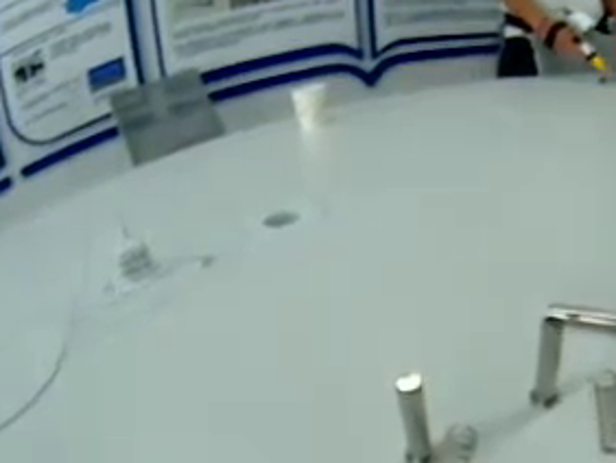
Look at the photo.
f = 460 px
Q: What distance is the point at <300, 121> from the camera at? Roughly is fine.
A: 93 centimetres
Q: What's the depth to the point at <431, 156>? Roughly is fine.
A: 64 centimetres
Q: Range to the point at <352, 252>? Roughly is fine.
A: 43 centimetres
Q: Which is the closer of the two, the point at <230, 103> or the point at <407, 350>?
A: the point at <407, 350>
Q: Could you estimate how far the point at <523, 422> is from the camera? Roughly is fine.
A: 22 centimetres
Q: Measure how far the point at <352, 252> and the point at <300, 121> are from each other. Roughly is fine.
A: 56 centimetres
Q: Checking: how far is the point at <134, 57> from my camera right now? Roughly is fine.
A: 192 centimetres
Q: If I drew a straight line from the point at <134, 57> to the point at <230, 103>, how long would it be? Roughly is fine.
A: 54 centimetres
